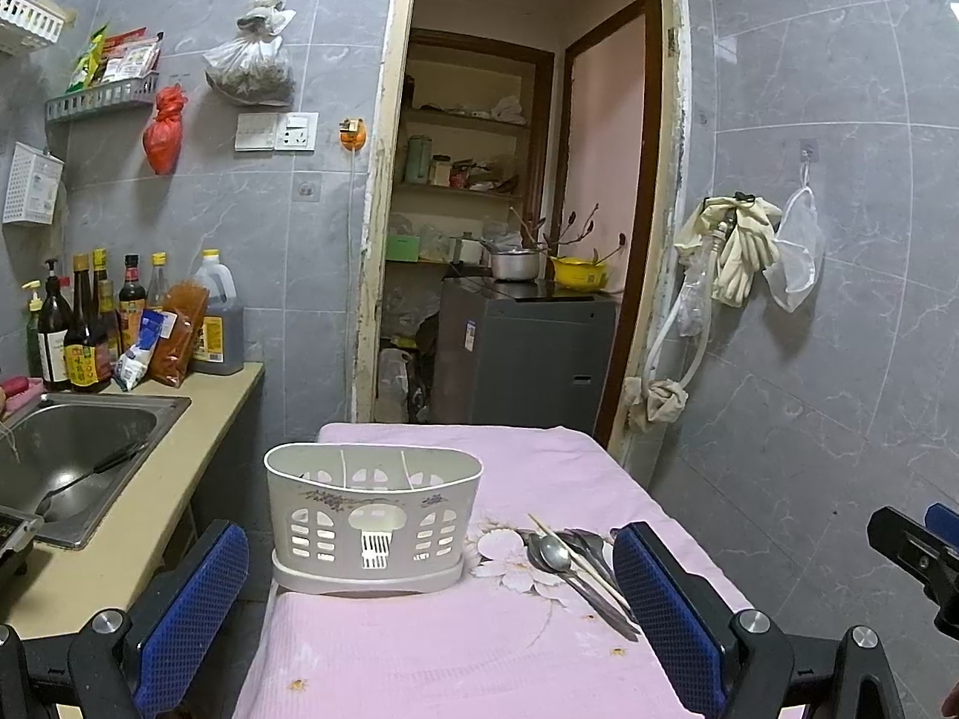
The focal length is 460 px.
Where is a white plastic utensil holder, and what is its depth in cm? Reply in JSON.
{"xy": [362, 517], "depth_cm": 36.1}
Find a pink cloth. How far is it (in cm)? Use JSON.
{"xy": [469, 711], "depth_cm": 28.4}
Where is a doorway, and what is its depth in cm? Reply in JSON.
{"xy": [651, 148], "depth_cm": 99.1}
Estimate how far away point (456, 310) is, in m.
1.643
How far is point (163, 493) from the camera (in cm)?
48.5
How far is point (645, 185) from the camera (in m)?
1.037
